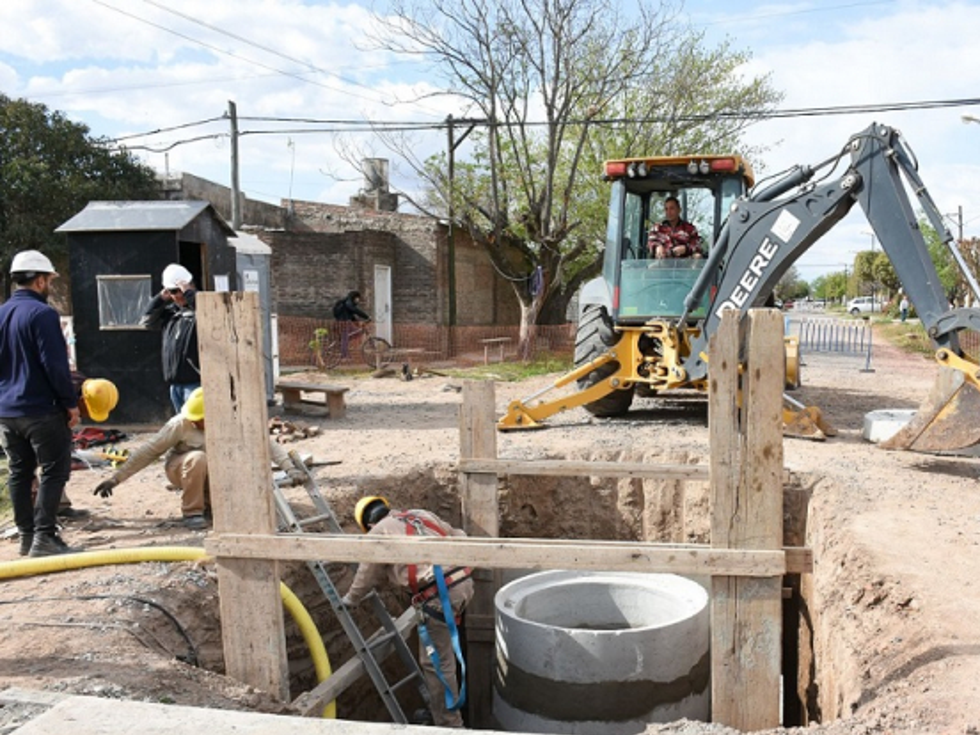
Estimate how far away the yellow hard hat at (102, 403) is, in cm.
600.0
